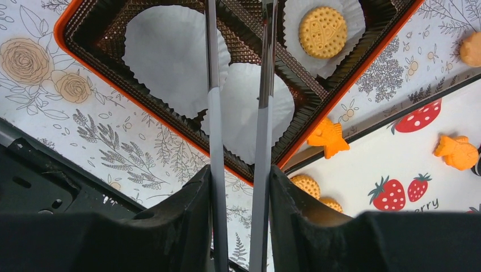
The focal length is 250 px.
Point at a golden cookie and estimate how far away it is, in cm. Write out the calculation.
Position in the image: (323, 28)
Opposite edges: (299, 32), (346, 32)
Size in the image = 346 − 299 = 47 px
Actual size ≈ 4.8 cm
Distance from the camera = focal length × actual size / size in the image = 250 × 4.8 / 47 = 25.5 cm
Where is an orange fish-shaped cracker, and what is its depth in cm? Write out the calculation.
Position in the image: (458, 152)
Opposite edges: (451, 165), (464, 136)
Size in the image = √((464 − 451)² + (165 − 136)²) = 32 px
Actual size ≈ 4.1 cm
Distance from the camera = focal length × actual size / size in the image = 250 × 4.1 / 32 = 32.0 cm
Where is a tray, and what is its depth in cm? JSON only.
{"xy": [91, 25], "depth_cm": 18.1}
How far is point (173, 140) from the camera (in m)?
0.253
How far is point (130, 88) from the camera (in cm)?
19.1
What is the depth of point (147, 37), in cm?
21.1
